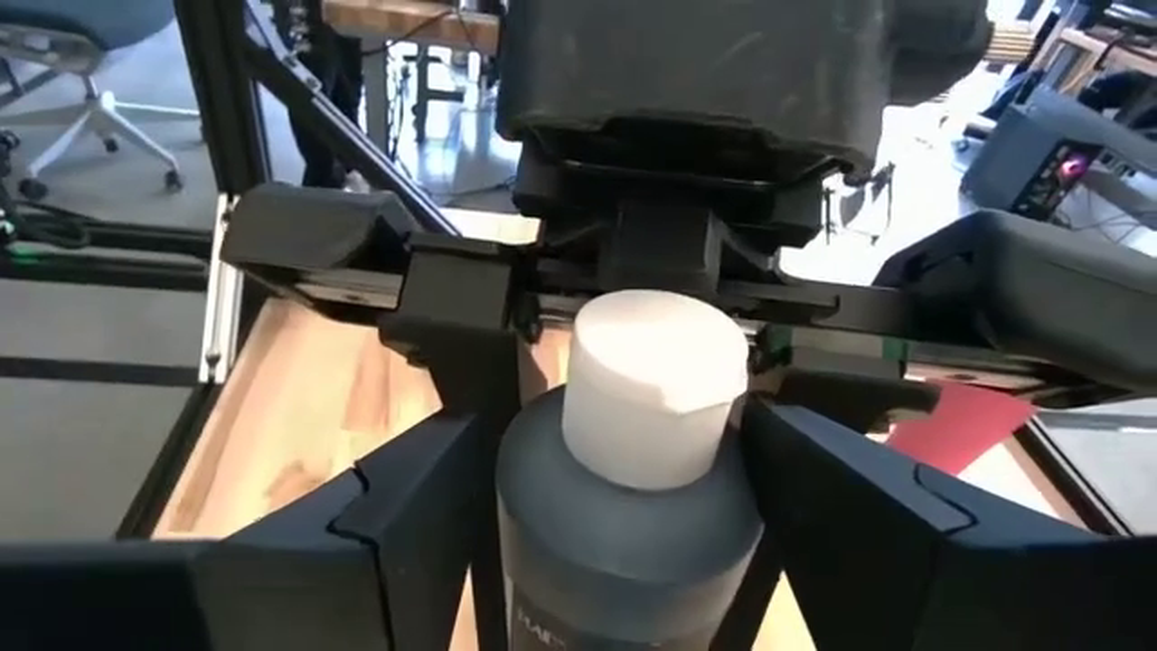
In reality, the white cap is 0.025 meters wide.
